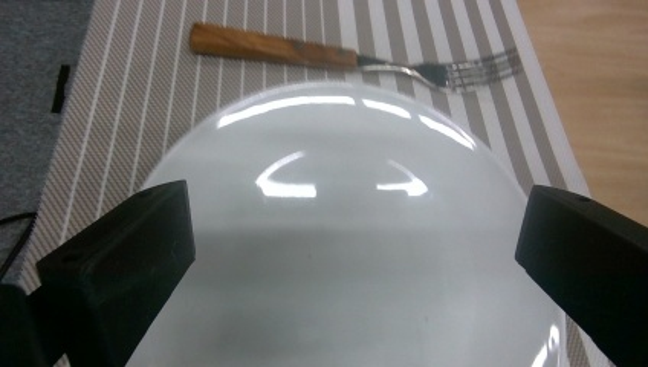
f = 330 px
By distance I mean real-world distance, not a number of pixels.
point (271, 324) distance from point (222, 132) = 93 millimeters
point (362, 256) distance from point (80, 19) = 1059 millimeters
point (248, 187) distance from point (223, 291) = 50 millimeters
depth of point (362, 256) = 166 millimeters
